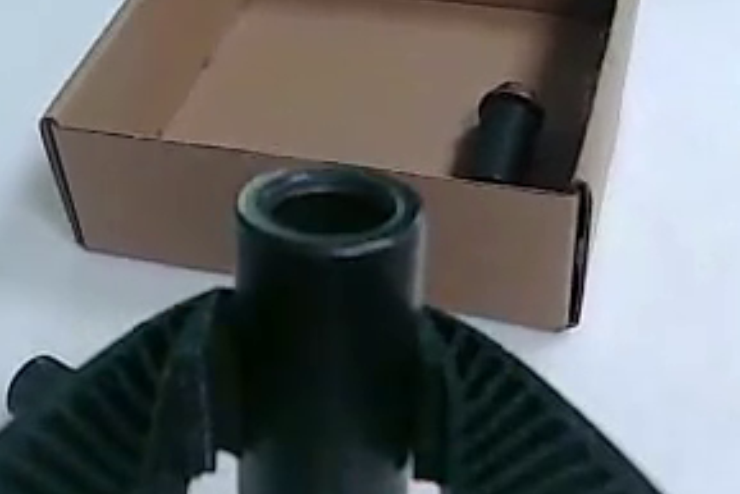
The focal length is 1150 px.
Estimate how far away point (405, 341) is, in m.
0.128
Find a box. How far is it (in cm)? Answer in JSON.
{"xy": [364, 75], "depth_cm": 40.5}
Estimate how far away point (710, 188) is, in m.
0.353
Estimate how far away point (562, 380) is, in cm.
30.2
